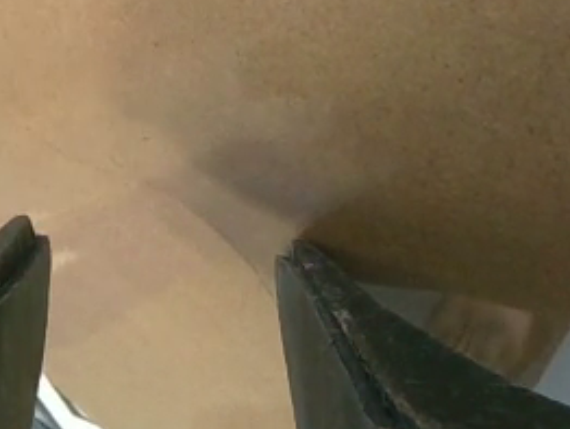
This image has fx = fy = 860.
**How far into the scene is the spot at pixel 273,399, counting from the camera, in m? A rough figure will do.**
0.20 m.

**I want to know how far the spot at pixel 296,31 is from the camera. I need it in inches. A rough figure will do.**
5 in.

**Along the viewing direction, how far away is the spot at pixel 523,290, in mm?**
121 mm.

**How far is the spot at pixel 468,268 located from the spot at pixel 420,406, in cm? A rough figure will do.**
5 cm.

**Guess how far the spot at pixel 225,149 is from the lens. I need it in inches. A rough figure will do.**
6 in.

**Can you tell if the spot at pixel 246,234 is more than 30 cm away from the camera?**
No.

